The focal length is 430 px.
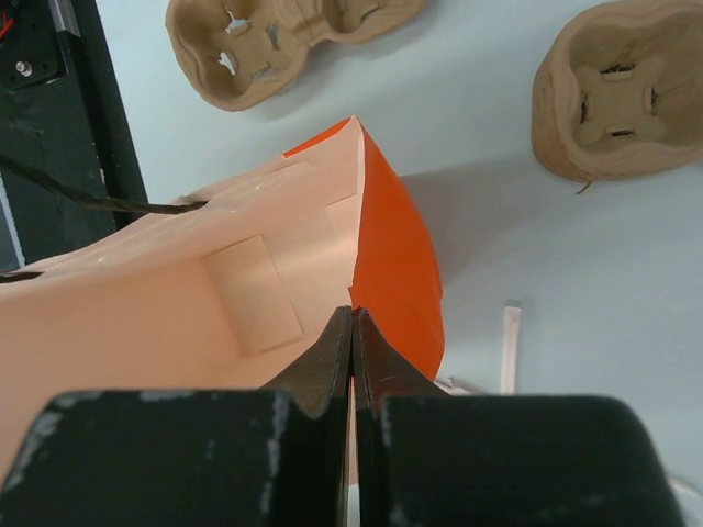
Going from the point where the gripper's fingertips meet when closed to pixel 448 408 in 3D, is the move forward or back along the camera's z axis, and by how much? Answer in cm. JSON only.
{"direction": "back", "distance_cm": 11.6}

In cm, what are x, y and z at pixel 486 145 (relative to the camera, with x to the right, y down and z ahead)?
(11.3, -10.5, 37.4)

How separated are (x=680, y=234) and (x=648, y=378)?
4.95 inches

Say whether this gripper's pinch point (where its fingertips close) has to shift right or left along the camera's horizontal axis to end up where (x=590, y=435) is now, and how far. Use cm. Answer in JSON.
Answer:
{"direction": "right", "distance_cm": 1.9}

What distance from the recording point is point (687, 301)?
357 mm

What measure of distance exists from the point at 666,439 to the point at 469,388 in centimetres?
17.2

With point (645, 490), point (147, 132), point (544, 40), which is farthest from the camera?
point (147, 132)

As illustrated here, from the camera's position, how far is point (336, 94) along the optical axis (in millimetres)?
392

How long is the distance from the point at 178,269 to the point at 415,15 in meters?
0.302

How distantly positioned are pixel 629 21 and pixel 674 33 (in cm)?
3.2

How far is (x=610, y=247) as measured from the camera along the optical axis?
363 millimetres

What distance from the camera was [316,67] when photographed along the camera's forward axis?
0.393 meters

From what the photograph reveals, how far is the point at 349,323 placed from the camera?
125 mm

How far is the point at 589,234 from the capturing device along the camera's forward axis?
1.199 ft

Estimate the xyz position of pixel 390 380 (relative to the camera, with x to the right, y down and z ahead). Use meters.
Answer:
(0.007, 0.022, 0.084)

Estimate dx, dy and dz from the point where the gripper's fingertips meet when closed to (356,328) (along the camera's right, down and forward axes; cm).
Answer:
(0.1, 0.1, -3.0)

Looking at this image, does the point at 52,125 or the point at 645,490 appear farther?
the point at 52,125

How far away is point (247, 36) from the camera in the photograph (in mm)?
368

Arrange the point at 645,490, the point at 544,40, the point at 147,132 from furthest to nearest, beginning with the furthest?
the point at 147,132 → the point at 544,40 → the point at 645,490

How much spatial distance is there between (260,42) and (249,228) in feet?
0.530

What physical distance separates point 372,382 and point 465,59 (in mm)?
363

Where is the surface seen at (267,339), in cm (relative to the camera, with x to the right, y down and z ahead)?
(-8.3, 6.8, 39.9)

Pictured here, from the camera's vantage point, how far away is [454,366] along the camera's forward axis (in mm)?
397

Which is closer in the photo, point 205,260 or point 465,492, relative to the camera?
point 465,492

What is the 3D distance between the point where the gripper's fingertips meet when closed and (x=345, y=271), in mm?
246

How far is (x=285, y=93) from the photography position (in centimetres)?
40.1
